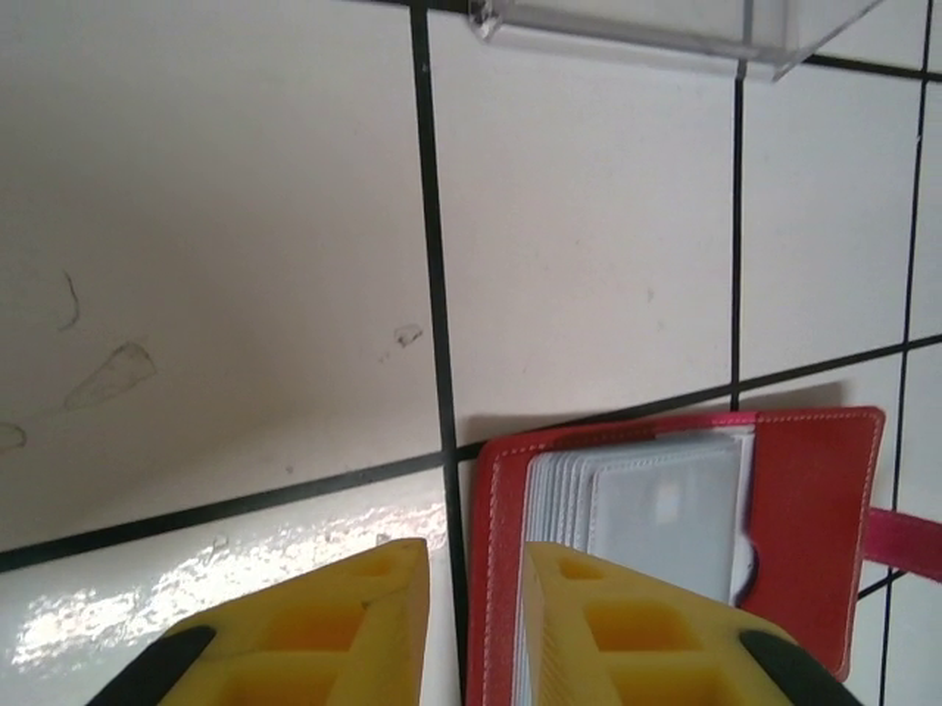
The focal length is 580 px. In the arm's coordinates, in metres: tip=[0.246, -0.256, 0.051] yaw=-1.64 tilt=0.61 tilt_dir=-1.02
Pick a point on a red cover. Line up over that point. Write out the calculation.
Red cover: pixel (816, 455)
Where the gripper would land: (381, 489)
Error right in the image ~ 0.150 m
Error up in the image ~ -0.012 m, ignoring height (the point only appears above the landing spot because of the viewpoint)
Image right, in the arm's axes = (cos(yaw), sin(yaw)) = (cos(-1.64), sin(-1.64)) = (-0.069, -0.998)
Image up, in the arm's axes = (-sin(yaw), cos(yaw)) = (0.998, -0.069)
Move = error right * image right + error up * image up = 0.150 * (-0.069, -0.998) + (-0.012) * (0.998, -0.069) = (-0.022, -0.149) m
New position = tip + move = (0.246, -0.256) + (-0.022, -0.149) = (0.224, -0.405) m
Length of the move = sqrt((-0.022)**2 + (-0.149)**2) = 0.151 m
Lined up to begin with (within 0.02 m)? 0.151 >= 0.02, so no
